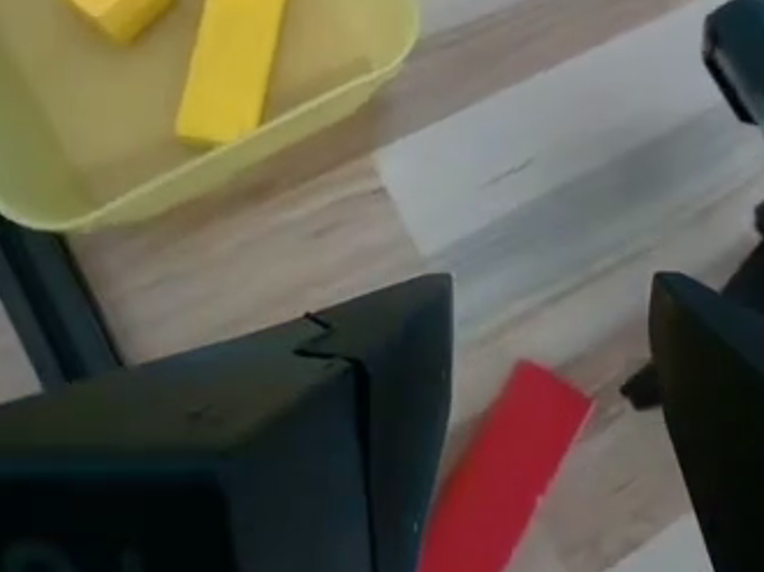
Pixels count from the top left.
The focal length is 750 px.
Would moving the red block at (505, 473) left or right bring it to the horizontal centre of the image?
left
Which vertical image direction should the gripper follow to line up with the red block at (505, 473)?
down
